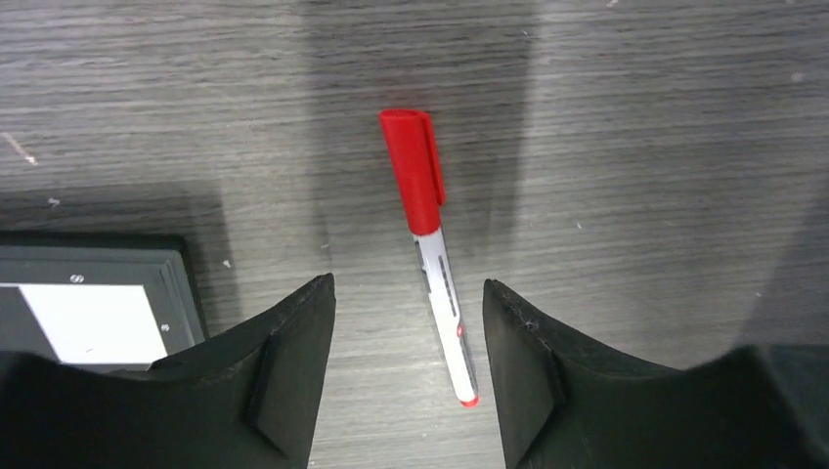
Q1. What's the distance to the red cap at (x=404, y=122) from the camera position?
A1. I'd estimate 11.8 centimeters.

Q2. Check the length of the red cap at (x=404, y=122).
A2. Probably 4.0 centimeters.

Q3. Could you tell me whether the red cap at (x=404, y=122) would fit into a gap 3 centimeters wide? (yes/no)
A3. Yes.

